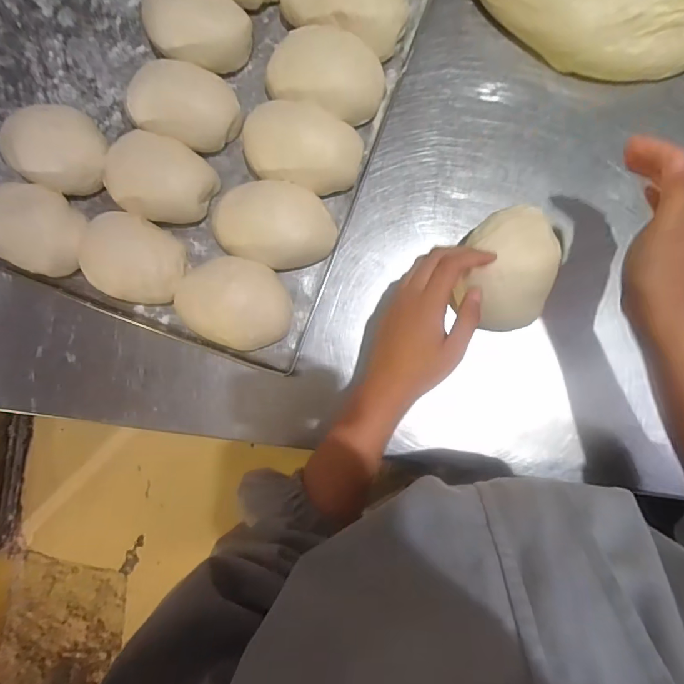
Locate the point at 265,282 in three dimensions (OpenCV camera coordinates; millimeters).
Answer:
(-80, -63, 479)

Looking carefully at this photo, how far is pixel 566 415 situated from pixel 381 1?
0.483m

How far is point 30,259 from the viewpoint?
50.8cm

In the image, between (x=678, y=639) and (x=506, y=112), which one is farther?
(x=506, y=112)

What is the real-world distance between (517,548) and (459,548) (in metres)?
0.028

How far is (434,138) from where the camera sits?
1.683ft

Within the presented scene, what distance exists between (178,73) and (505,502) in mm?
514

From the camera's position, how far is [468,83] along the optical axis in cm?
52.0

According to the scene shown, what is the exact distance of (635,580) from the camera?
0.198m

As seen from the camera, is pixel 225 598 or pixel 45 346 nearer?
pixel 225 598

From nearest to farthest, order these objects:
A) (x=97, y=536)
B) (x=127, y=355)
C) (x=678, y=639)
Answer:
(x=678, y=639)
(x=127, y=355)
(x=97, y=536)

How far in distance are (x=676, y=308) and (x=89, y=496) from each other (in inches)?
65.27

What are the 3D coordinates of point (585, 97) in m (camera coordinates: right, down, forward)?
(0.268, -0.269, 0.511)

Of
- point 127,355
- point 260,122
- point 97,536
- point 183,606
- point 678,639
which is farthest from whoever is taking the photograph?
point 97,536

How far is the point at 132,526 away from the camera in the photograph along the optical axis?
144.1 centimetres

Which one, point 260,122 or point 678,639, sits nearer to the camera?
point 678,639

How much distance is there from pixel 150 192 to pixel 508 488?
0.455m

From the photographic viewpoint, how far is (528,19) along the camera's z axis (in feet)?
1.595

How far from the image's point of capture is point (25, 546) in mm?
1484

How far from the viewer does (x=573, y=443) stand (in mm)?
488

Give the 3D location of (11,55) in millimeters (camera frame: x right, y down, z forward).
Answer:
(-414, -358, 570)

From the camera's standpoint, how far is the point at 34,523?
1501 mm

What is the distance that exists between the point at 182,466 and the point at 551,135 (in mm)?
1315
